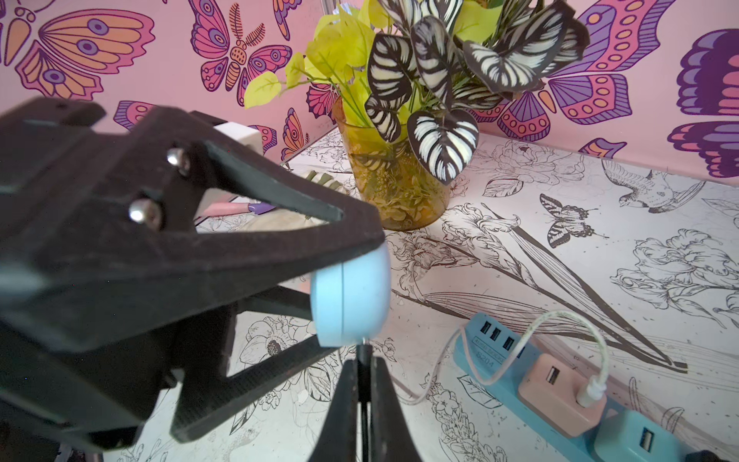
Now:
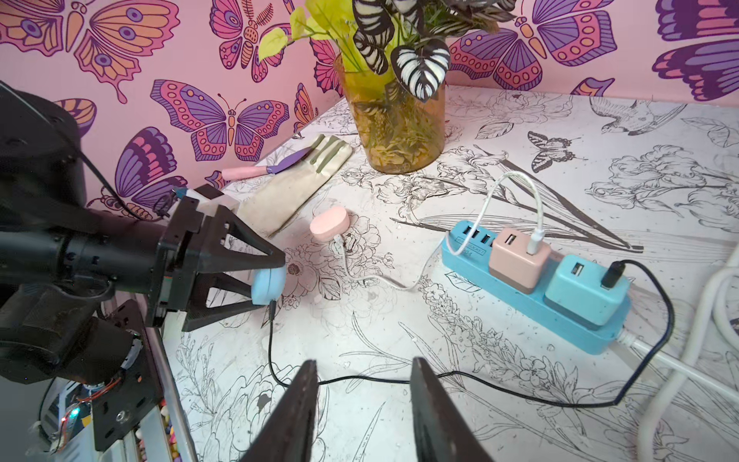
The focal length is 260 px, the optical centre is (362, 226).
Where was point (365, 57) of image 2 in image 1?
[376, 124]
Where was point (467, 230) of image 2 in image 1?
[485, 327]
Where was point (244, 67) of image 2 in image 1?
[228, 90]
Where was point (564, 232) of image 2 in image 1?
[592, 333]
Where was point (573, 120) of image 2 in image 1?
[587, 186]
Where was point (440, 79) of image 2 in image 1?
[465, 157]
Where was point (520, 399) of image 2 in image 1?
out of view
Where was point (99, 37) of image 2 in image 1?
[51, 50]
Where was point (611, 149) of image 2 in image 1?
[632, 228]
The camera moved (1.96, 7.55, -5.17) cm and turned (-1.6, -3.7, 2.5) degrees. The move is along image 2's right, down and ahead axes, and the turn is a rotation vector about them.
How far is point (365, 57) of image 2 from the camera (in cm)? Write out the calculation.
In image 1: (376, 124)
Lens distortion: small, but non-square pixels can throw off triangulation
Estimated depth ≈ 26.2 cm
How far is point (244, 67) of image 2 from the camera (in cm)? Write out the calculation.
In image 1: (228, 90)
Lens distortion: small, but non-square pixels can throw off triangulation
Estimated depth ≈ 61.0 cm
